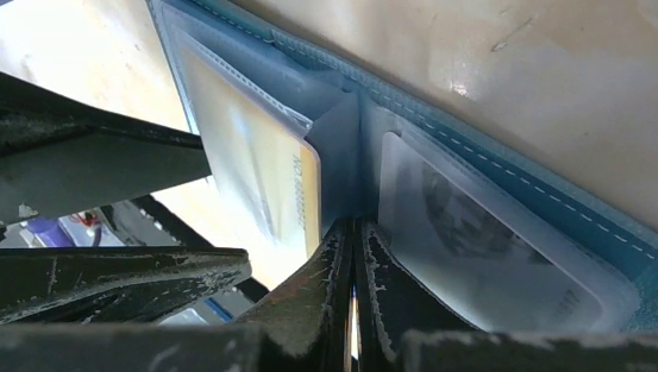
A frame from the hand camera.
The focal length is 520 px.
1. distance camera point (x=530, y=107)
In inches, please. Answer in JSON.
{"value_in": 3.3}
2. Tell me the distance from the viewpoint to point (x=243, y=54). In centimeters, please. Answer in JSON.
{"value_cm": 12.1}
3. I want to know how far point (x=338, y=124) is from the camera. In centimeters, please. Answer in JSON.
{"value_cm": 11.2}
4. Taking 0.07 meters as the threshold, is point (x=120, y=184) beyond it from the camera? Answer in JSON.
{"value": true}
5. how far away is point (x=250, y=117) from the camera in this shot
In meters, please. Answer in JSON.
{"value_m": 0.122}
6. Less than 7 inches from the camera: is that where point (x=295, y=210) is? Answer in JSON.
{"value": true}
